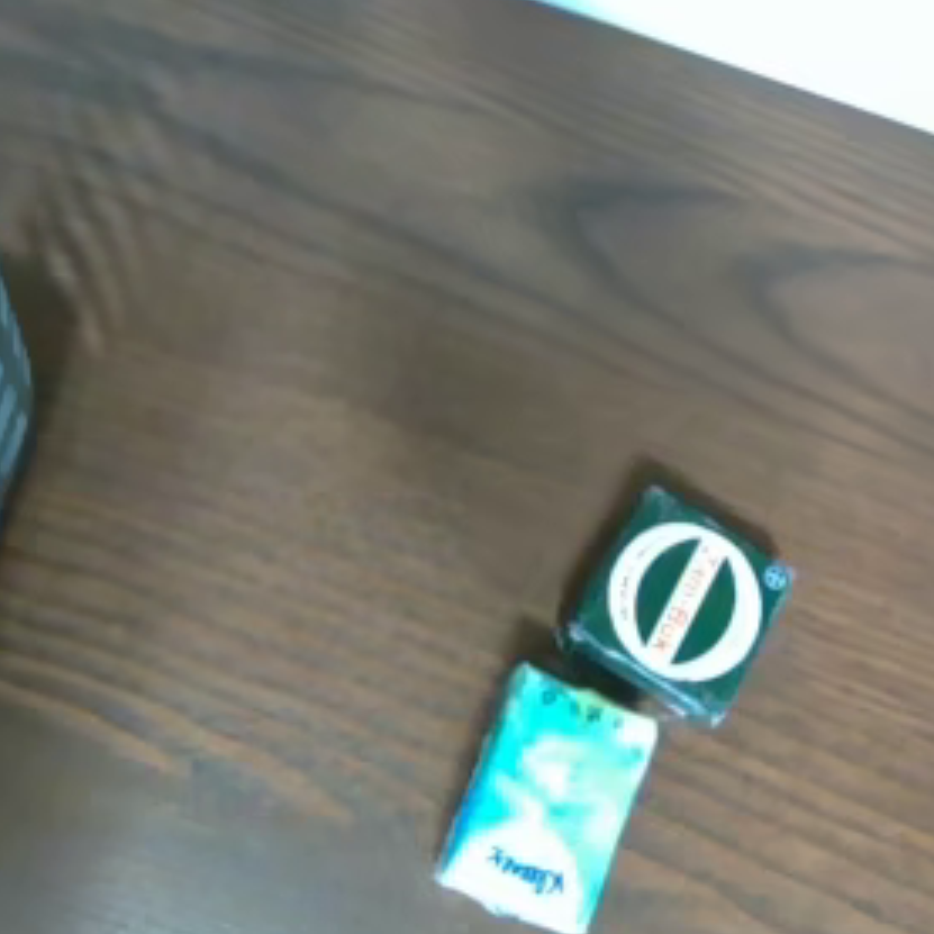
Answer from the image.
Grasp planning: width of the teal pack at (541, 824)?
roughly 0.050 m
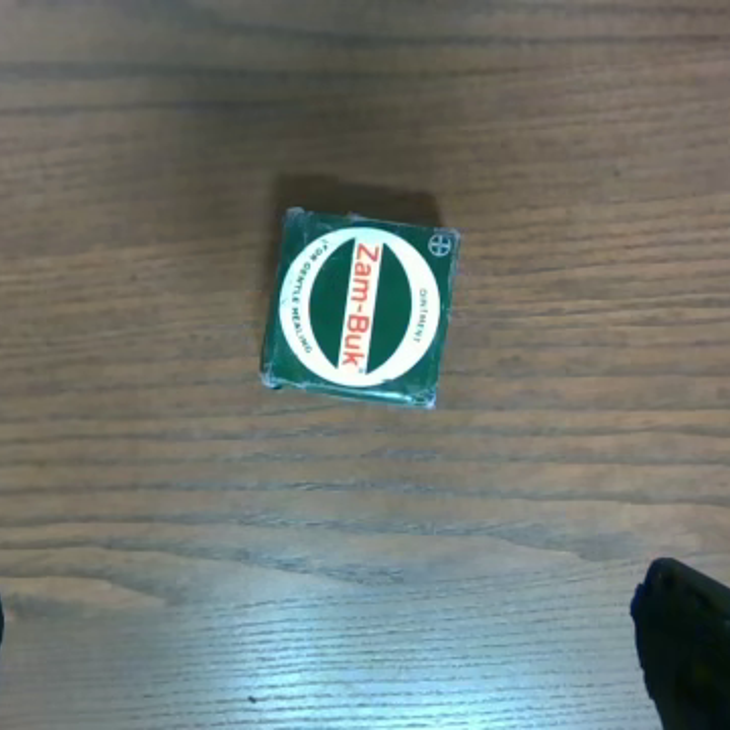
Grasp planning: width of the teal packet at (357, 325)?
roughly 0.061 m
